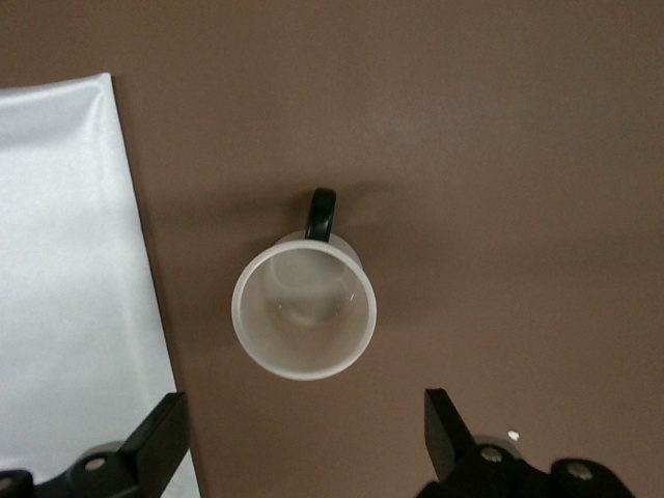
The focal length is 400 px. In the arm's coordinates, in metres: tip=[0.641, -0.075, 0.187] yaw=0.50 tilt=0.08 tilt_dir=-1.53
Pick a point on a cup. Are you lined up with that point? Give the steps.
Cup: at (303, 296)
Spot straight below the gripper: (327, 279)
Offset right in the image: about -0.022 m
Offset up in the image: about -0.015 m
Image right, in the arm's axes = (cos(yaw), sin(yaw)) = (cos(0.50), sin(0.50)) = (0.878, 0.479)
Image up, in the arm's axes = (-sin(yaw), cos(yaw)) = (-0.479, 0.878)
Move = offset right * image right + offset up * image up = -0.022 * (0.878, 0.479) + (-0.015) * (-0.479, 0.878) = (-0.012, -0.024) m
Goal = tip + move = (0.641, -0.075) + (-0.012, -0.024) = (0.629, -0.099) m
Distance to move = sqrt((-0.012)^2 + (-0.024)^2) = 0.027 m
Lined up (within 0.02 m)? 0.027 >= 0.02, so no
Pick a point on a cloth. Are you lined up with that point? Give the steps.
Cloth: at (86, 370)
Spot straight below the gripper: (327, 279)
Offset right in the image: about -0.225 m
Offset up in the image: about -0.086 m
Image right, in the arm's axes = (cos(yaw), sin(yaw)) = (cos(0.50), sin(0.50)) = (0.878, 0.479)
Image up, in the arm's axes = (-sin(yaw), cos(yaw)) = (-0.479, 0.878)
Move = offset right * image right + offset up * image up = -0.225 * (0.878, 0.479) + (-0.086) * (-0.479, 0.878) = (-0.156, -0.183) m
Goal = tip + move = (0.641, -0.075) + (-0.156, -0.183) = (0.485, -0.258) m
Distance to move = sqrt((-0.156)^2 + (-0.183)^2) = 0.240 m
Lined up (within 0.02 m)? 0.240 >= 0.02, so no
